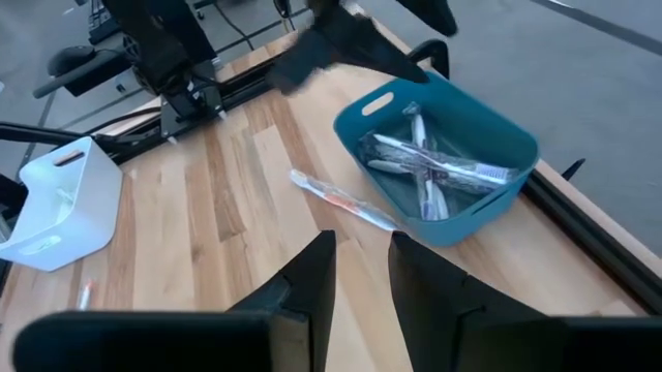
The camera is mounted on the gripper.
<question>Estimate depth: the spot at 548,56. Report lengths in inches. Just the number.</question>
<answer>65.7</answer>
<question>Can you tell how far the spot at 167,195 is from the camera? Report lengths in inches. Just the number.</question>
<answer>21.5</answer>
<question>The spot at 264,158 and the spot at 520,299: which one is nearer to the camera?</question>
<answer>spot at 520,299</answer>
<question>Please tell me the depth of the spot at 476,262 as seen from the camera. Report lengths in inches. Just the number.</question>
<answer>13.5</answer>
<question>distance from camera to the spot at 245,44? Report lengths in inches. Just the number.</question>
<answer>104.7</answer>
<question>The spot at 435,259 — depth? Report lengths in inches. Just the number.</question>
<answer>3.3</answer>
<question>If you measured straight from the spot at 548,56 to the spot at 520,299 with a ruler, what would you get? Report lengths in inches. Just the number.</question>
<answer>71.1</answer>
